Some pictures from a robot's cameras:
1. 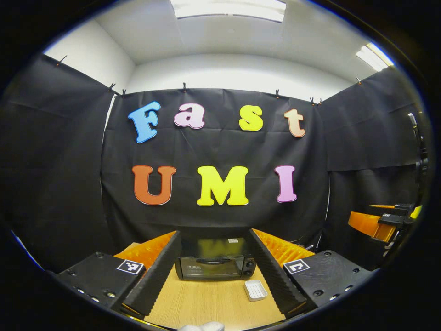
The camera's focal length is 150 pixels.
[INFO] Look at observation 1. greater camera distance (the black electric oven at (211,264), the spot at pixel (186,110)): spot at pixel (186,110)
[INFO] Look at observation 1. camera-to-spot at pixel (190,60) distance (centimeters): 120
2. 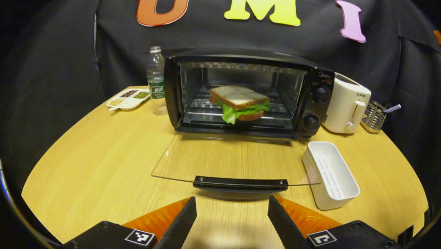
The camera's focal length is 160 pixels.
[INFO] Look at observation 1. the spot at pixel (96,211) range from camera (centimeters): 65
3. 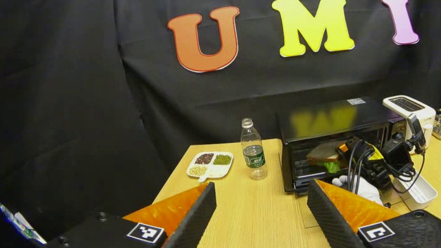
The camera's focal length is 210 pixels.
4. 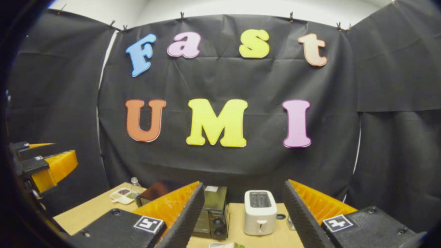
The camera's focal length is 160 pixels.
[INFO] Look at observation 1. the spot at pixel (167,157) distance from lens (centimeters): 90
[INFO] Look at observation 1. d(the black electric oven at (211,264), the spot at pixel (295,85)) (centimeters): 179
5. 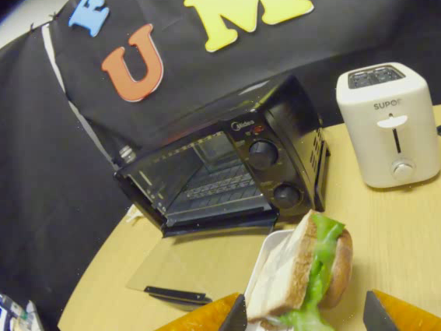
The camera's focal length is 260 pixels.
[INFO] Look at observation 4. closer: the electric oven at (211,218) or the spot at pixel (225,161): electric oven at (211,218)
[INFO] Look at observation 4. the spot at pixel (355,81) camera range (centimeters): 78
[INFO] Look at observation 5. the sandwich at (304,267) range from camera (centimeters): 15
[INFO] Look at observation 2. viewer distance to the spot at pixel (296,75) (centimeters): 29
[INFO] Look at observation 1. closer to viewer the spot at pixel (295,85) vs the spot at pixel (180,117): spot at pixel (180,117)
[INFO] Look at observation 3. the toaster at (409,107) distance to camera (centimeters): 43
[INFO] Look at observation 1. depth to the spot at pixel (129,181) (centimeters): 82
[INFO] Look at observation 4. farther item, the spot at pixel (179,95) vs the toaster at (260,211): spot at pixel (179,95)
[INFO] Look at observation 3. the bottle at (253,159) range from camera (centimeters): 55
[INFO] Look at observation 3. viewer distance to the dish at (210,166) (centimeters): 66
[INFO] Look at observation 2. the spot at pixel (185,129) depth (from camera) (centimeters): 34
